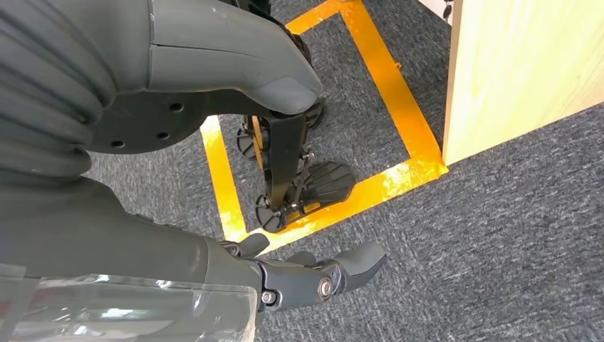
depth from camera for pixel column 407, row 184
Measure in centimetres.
60.7 centimetres
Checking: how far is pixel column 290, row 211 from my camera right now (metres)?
0.645 metres
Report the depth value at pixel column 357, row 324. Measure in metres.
0.567 metres
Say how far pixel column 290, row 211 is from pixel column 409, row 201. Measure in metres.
0.239 metres
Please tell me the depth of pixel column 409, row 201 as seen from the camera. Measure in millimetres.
596 millimetres
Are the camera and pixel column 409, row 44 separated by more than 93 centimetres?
Nope
